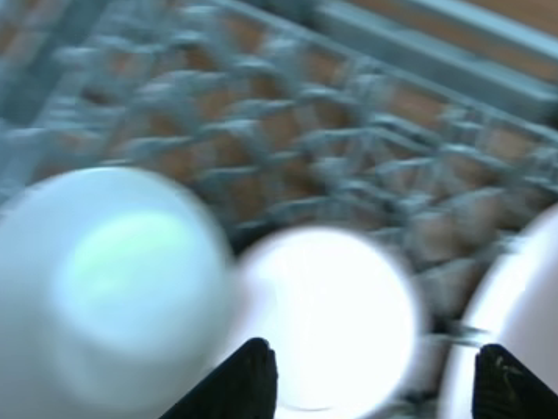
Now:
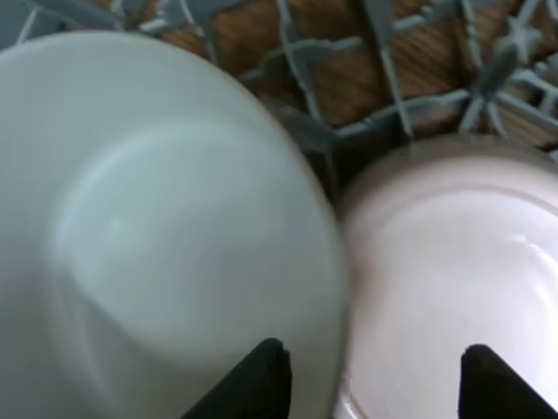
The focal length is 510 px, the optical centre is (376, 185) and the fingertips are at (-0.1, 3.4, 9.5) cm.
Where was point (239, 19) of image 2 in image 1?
[175, 156]
